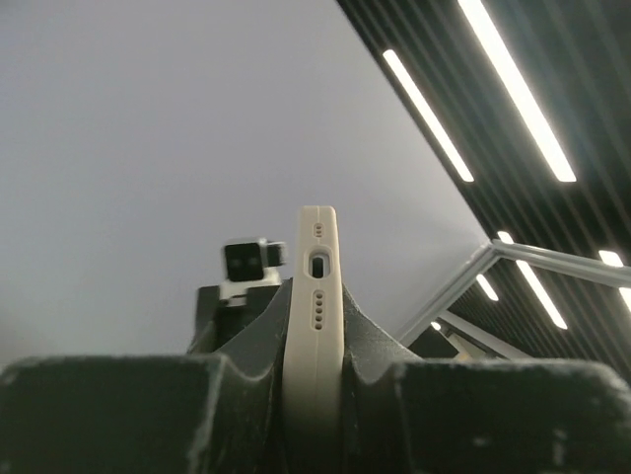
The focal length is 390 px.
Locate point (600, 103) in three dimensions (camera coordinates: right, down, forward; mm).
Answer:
(1354, -656, 1829)

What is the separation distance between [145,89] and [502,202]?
2973mm

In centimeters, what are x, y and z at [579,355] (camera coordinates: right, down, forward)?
(282.6, 125.9, 413.8)

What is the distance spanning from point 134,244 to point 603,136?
2239mm

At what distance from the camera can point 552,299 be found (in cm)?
378.2

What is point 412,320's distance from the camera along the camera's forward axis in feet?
3.19

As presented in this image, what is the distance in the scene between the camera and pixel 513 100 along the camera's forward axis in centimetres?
223.6

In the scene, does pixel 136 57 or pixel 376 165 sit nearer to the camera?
pixel 136 57

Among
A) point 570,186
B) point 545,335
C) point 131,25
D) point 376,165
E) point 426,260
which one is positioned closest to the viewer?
point 131,25

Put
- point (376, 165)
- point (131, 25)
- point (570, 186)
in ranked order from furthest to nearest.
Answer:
1. point (570, 186)
2. point (376, 165)
3. point (131, 25)

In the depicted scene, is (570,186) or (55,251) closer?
(55,251)

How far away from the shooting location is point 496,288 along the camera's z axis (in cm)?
464.8

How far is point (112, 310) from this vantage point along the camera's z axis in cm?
77.2

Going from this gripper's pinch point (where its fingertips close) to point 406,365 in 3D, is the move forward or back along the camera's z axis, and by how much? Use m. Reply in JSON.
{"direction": "back", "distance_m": 0.115}

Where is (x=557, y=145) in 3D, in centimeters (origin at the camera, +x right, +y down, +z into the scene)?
(137.3, -54.2, 219.5)

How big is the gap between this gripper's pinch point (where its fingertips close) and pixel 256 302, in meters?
0.24

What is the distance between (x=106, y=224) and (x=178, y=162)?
18.5cm

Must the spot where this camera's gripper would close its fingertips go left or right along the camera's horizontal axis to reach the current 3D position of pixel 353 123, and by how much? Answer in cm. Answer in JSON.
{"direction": "right", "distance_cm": 7.8}

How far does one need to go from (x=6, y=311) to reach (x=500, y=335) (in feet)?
19.79

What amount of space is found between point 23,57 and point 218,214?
43.3 cm

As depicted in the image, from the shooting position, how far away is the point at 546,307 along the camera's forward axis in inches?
155.97

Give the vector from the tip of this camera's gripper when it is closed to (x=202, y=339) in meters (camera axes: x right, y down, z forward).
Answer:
(-0.091, 0.061, 0.157)

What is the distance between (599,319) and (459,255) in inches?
127.19

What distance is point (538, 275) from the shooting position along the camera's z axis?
3.70 meters

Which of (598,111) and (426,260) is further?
(598,111)

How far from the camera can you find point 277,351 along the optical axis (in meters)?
0.08

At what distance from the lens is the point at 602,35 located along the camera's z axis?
1.62 metres
